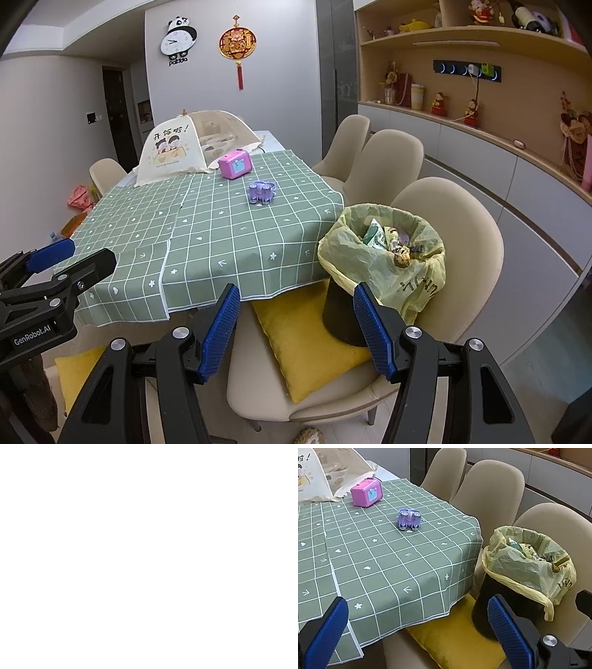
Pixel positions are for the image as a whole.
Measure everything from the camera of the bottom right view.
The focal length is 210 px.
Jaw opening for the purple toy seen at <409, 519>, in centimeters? 6.5 centimeters
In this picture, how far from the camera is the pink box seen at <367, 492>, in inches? 26.1 inches
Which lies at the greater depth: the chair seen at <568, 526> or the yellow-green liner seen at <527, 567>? The chair
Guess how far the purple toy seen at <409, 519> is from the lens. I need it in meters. 0.563 meters
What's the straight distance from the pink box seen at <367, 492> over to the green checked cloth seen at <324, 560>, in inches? 11.9 inches
